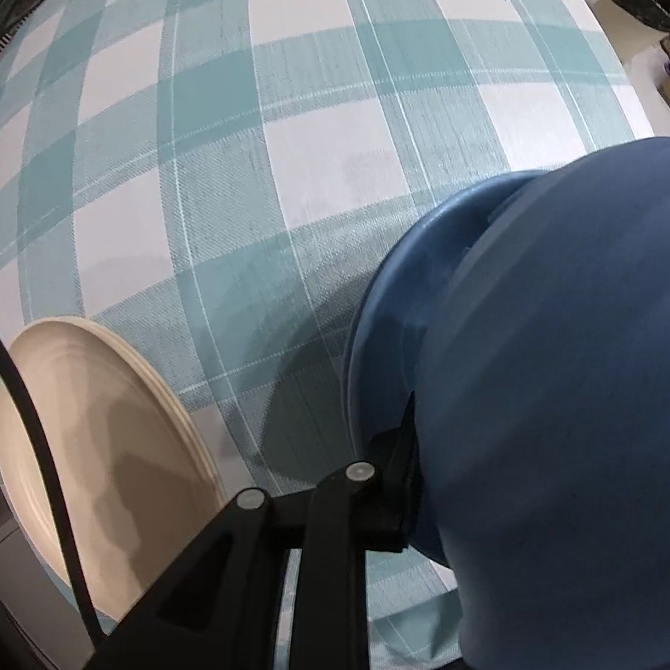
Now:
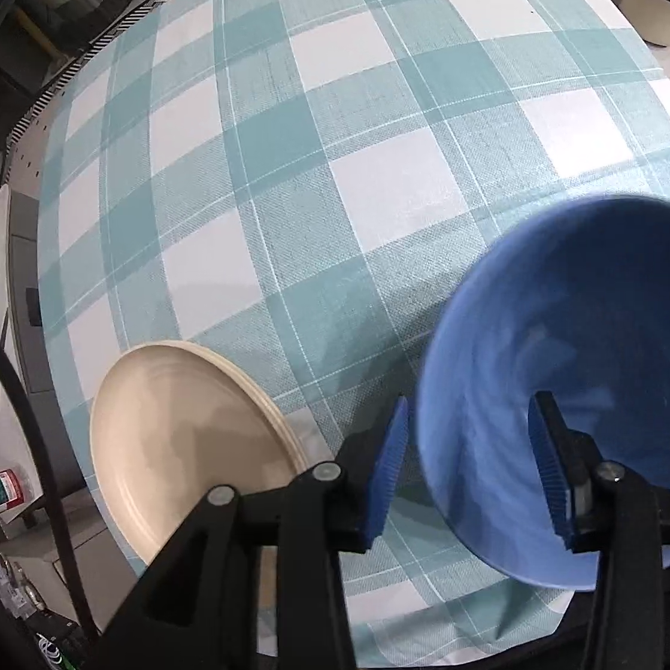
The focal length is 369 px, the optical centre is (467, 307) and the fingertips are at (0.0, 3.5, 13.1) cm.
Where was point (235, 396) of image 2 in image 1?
[137, 388]
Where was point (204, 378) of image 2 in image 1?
[105, 365]
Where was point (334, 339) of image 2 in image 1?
[248, 326]
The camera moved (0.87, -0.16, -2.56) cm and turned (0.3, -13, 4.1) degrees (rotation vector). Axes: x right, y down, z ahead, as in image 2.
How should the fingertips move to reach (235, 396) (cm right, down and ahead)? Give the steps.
Same point in image 1: (137, 388)
Lens distortion: too large to triangulate
Depth by eye ≈ 18.9 cm
Right of the camera ≈ -14.3 cm
Down from the camera ≈ 5.5 cm
From the fingertips = (right, down, depth) − fingertips = (-14.3, 5.5, 18.9) − (0.0, 3.5, 13.1) = (-14.3, 2.0, 5.8) cm
Would closing now pinch that exact spot? no
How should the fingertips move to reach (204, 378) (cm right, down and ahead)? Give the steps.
Same point in image 1: (105, 365)
Lens distortion: too large to triangulate
Depth by eye ≈ 18.5 cm
Right of the camera ≈ -16.5 cm
Down from the camera ≈ 4.5 cm
From the fingertips = (right, down, depth) − fingertips = (-16.5, 4.5, 18.5) − (0.0, 3.5, 13.1) = (-16.5, 1.0, 5.4) cm
Would closing now pinch that exact spot? no
